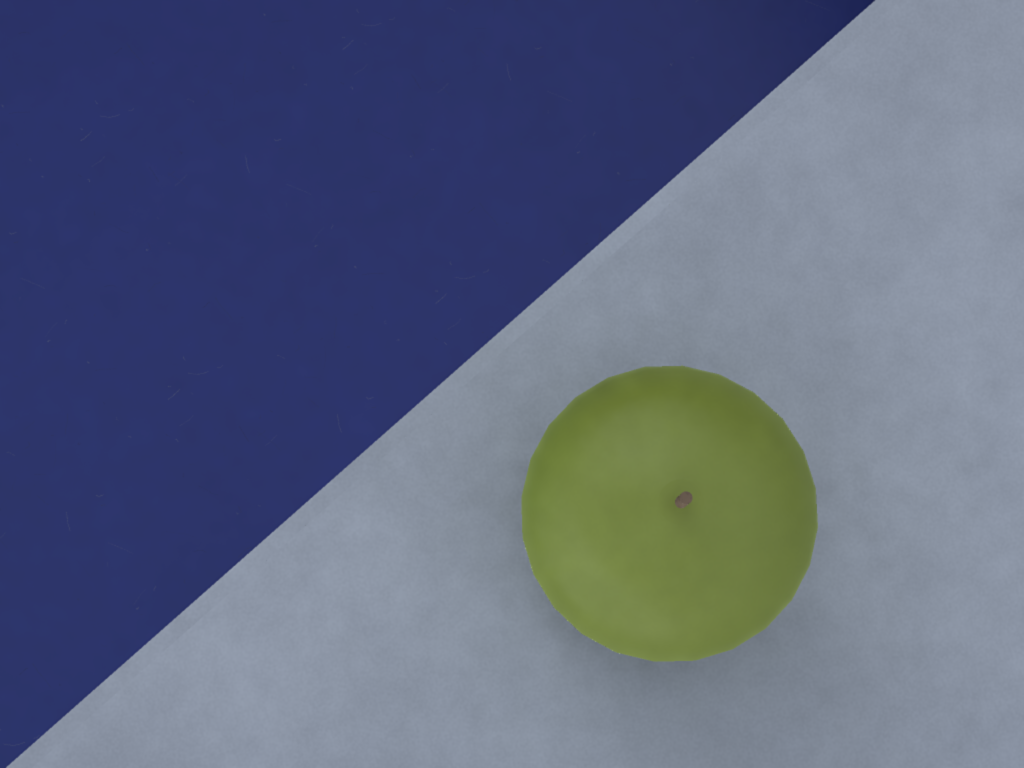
Depth-wise, of point (75, 413) and point (823, 702), the nearer is point (823, 702).
The estimated depth of point (231, 259) from the camera is one hundred four centimetres.
The distance separating point (75, 413) and point (823, 702) is roughly seventy-one centimetres.
The range from the camera to point (486, 241) is one hundred four centimetres.
Point (727, 81) sits one hundred six centimetres from the camera.
The depth at point (744, 389) is thirty-seven centimetres.
The distance from the camera to point (905, 43) comes out to forty-two centimetres.
